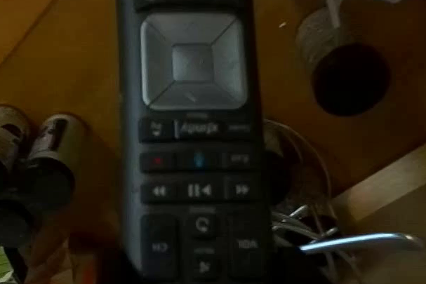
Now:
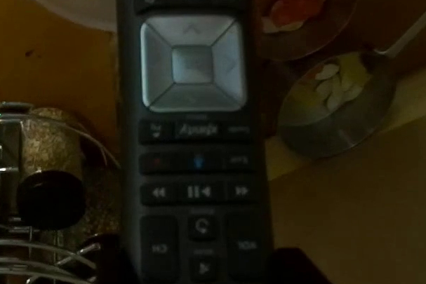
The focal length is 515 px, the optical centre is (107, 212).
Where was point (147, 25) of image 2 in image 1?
moved
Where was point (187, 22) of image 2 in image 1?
moved
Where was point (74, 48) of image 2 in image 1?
[262, 53]
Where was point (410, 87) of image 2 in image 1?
out of view
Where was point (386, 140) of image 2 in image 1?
out of view
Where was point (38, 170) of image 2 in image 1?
hidden
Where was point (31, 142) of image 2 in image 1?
hidden
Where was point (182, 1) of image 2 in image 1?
moved
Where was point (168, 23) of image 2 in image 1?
moved
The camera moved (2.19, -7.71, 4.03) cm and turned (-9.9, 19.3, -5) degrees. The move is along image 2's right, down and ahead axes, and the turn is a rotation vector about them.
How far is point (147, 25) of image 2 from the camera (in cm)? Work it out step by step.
Match in image 1: it moved, so can't triangulate
Estimated depth ≈ 17.1 cm
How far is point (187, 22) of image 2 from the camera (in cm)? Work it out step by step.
Match in image 1: it moved, so can't triangulate
Estimated depth ≈ 17.2 cm
